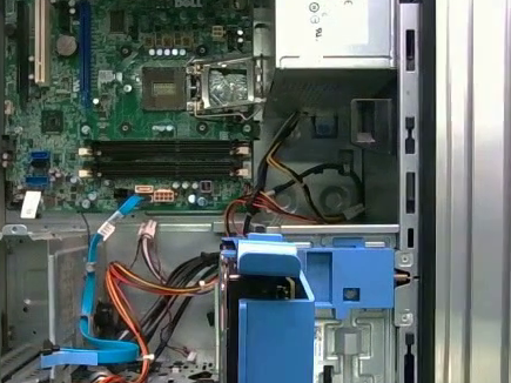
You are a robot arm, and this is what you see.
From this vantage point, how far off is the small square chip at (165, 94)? 446 millimeters
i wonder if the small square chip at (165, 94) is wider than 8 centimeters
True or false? false
